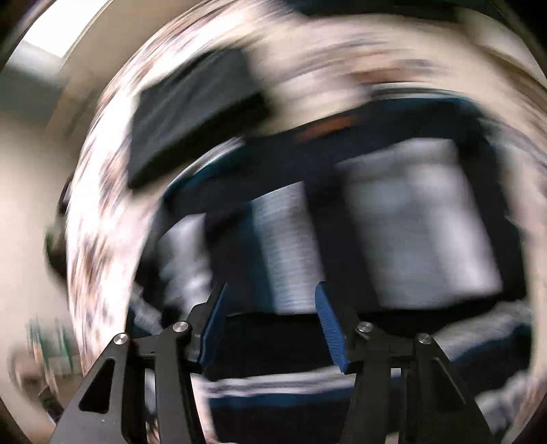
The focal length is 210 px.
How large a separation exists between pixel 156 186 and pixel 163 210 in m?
0.056

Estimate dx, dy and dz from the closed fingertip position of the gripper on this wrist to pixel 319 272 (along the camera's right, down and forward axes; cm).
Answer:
(4.2, 0.2, 6.4)

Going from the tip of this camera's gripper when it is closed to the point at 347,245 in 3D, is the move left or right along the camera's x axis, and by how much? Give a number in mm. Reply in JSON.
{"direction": "right", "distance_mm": 68}

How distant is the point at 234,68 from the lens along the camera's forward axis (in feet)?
0.796

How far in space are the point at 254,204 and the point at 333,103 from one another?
6.76 inches

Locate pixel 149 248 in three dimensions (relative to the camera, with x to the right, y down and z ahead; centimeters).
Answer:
(-19.4, 2.5, 28.2)

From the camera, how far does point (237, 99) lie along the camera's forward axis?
0.226 meters

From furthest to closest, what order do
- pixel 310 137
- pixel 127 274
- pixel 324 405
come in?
pixel 127 274
pixel 310 137
pixel 324 405

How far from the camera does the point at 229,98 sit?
230 mm

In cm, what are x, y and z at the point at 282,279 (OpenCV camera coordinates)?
(0.8, 4.7, 20.4)

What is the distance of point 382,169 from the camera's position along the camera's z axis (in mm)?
186

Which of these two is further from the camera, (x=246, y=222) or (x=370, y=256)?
(x=246, y=222)

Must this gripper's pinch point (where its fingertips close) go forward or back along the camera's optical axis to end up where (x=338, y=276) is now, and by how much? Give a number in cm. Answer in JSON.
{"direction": "forward", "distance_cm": 5.8}

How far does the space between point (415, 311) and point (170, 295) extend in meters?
0.294

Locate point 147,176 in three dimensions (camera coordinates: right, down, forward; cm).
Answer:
(-20.9, -9.3, 28.8)

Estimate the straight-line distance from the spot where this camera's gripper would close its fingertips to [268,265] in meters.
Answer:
0.082

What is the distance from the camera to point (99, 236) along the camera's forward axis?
0.357 m

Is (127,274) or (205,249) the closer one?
(205,249)

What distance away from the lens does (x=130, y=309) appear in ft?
0.947

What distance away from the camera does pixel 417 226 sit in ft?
0.550

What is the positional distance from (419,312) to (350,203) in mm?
130

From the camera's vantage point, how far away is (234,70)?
24.1 centimetres

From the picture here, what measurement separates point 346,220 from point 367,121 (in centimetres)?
12.6

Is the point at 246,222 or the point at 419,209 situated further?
the point at 246,222

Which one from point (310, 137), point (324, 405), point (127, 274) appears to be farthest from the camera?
point (127, 274)

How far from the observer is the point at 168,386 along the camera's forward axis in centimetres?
4.3

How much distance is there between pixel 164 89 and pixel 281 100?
0.809 feet
